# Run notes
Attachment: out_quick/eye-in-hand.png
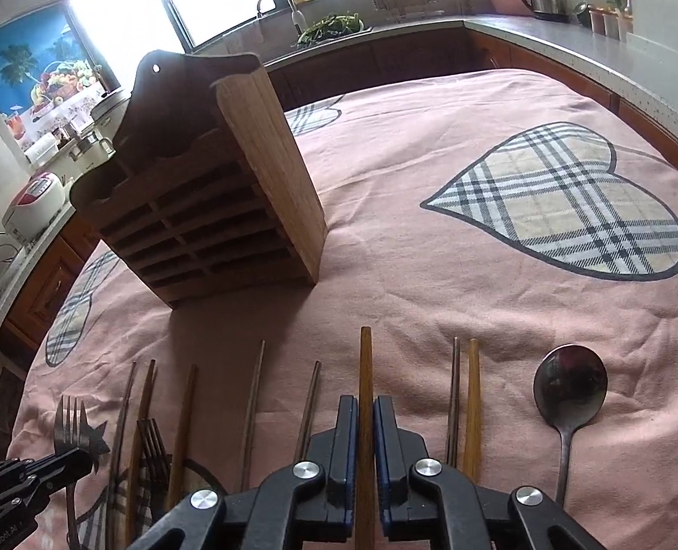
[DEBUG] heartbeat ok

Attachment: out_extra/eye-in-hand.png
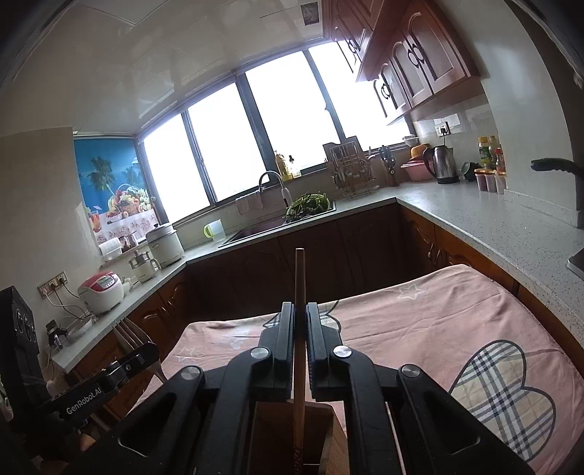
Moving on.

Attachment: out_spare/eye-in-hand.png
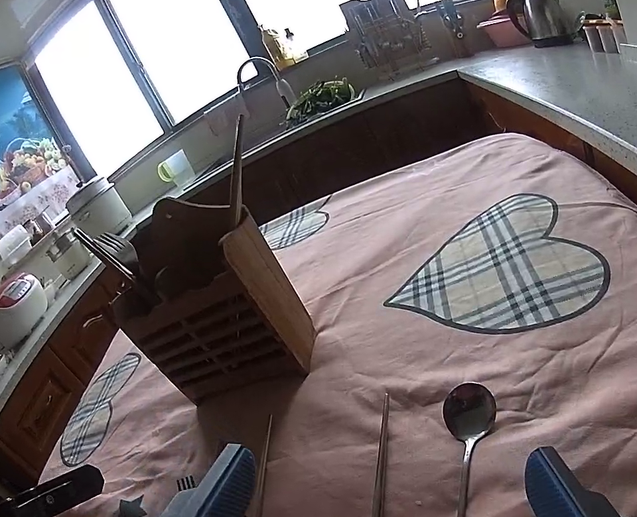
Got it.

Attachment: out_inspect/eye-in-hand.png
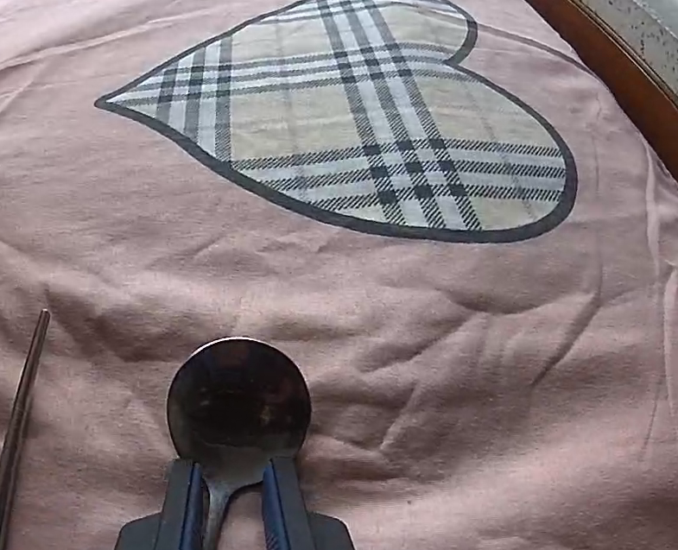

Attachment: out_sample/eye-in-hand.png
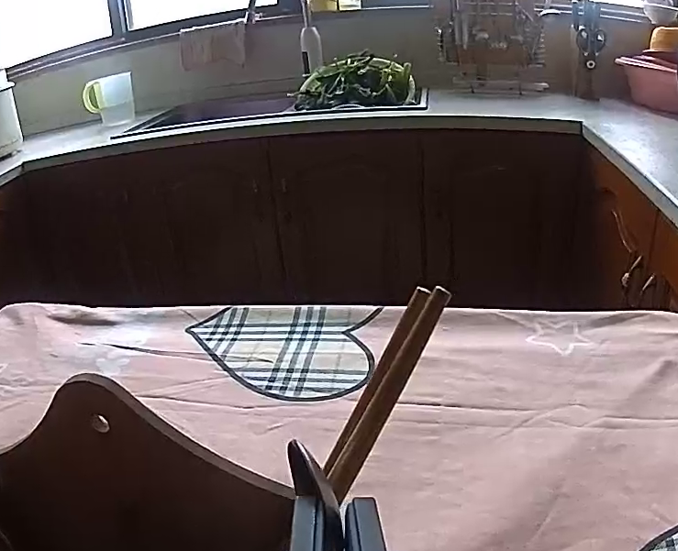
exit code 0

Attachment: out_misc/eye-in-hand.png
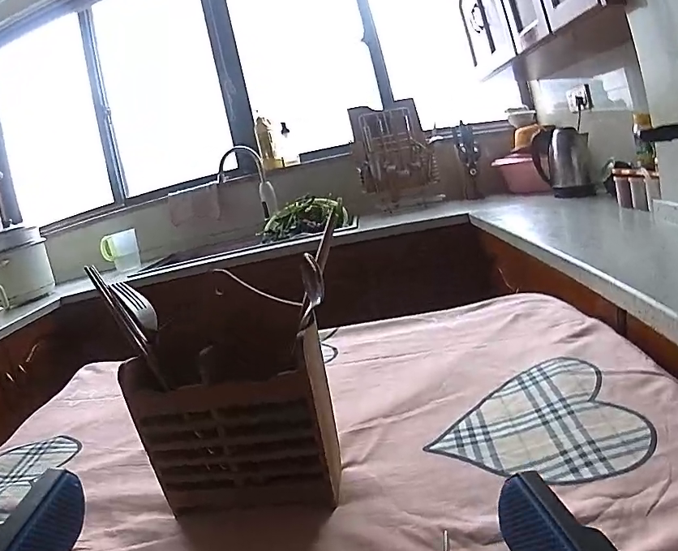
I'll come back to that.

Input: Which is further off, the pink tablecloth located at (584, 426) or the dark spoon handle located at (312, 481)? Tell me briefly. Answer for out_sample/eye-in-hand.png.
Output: The pink tablecloth, it's more distant.
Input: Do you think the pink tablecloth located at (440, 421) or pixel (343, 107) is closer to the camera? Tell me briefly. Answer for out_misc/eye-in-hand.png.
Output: I'd say the pink tablecloth located at (440, 421).
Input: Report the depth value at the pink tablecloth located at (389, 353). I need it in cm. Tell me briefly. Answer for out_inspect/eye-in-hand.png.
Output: 14.0 centimetres, roughly.
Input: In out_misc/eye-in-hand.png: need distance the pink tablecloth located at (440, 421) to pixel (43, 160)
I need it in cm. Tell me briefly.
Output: I'd say 259.8 centimetres.
